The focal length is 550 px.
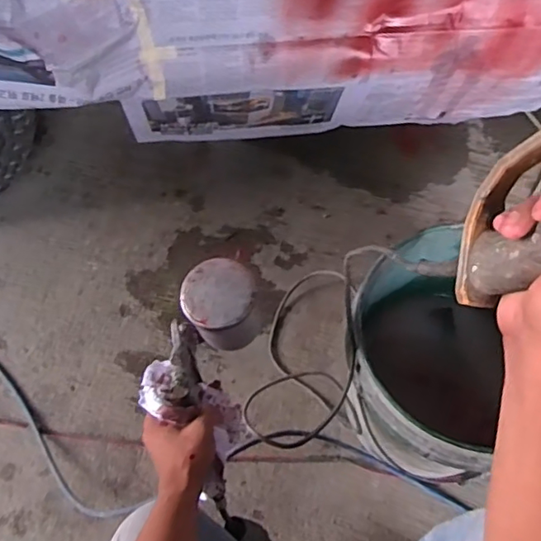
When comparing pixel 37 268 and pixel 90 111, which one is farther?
pixel 90 111

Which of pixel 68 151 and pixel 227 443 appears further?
pixel 68 151

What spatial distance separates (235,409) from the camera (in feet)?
2.220

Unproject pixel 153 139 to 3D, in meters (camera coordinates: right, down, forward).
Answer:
(-0.224, -0.250, 1.052)

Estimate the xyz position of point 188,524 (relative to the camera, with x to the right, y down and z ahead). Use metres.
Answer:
(-0.084, 0.262, 0.563)

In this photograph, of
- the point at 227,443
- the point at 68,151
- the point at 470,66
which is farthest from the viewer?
the point at 68,151

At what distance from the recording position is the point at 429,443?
63.0 cm

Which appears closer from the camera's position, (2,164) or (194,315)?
(194,315)

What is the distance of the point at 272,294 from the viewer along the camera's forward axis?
105.6 centimetres

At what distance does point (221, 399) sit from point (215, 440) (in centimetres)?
7.5

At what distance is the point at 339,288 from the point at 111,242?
0.473m

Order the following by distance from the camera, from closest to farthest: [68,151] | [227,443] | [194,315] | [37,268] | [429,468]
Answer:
[194,315] < [227,443] < [429,468] < [37,268] < [68,151]

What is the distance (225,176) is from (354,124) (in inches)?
11.09

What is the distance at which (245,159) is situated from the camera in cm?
116.0

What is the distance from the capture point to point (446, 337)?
31.81 inches

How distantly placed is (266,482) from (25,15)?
30.22 inches

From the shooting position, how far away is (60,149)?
1.285 meters

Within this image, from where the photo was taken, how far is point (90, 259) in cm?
110.6

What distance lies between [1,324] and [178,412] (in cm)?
59.6

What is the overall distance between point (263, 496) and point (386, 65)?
71.6cm

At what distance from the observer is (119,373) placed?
0.984 m

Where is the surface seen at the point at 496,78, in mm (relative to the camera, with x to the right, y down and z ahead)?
(383, -324, 952)

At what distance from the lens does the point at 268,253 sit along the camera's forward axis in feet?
3.612
